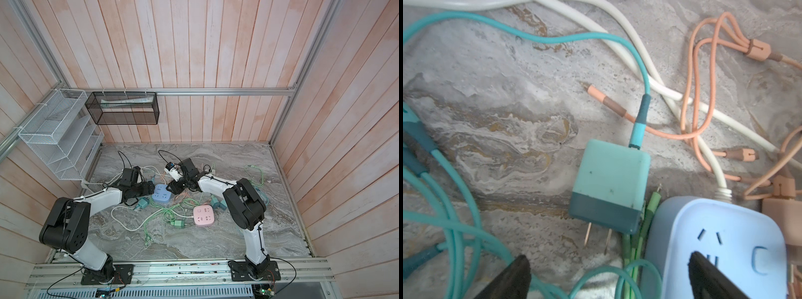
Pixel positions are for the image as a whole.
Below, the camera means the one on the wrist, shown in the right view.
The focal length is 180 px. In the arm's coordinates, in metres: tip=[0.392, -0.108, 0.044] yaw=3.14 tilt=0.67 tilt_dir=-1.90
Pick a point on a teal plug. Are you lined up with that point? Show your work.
Teal plug: pixel (610, 184)
Where the gripper would land, going straight down: (596, 245)
Offset right in the image ≈ 0.002 m
Offset up in the image ≈ 0.039 m
Image right, in the arm's axes = (cos(yaw), sin(yaw)) = (cos(3.14), sin(3.14)) = (-1.000, 0.002)
Image up, in the arm's axes = (-sin(yaw), cos(yaw)) = (-0.002, -1.000)
Move = offset right · image right + offset up · image up = 0.002 · (-1.000, 0.002) + 0.039 · (-0.002, -1.000) = (-0.002, -0.039) m
Goal = tip + move = (0.392, -0.108) + (-0.002, -0.039) = (0.390, -0.147) m
Distance to move = √((-0.002)² + (-0.039)²) = 0.039 m
Lined up (within 0.02 m)? 0.039 ≥ 0.02, so no
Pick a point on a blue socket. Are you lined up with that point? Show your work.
Blue socket: pixel (726, 225)
Where the gripper would land, going straight down: (596, 245)
Offset right in the image ≈ 0.081 m
Offset up in the image ≈ 0.013 m
Image right, in the arm's axes = (cos(yaw), sin(yaw)) = (cos(3.14), sin(3.14)) = (-1.000, 0.002)
Image up, in the arm's axes = (-sin(yaw), cos(yaw)) = (-0.002, -1.000)
Move = offset right · image right + offset up · image up = 0.081 · (-1.000, 0.002) + 0.013 · (-0.002, -1.000) = (-0.081, -0.013) m
Goal = tip + move = (0.392, -0.108) + (-0.081, -0.013) = (0.311, -0.121) m
Distance to move = √((-0.081)² + (-0.013)²) = 0.082 m
Lined up (within 0.02 m)? 0.082 ≥ 0.02, so no
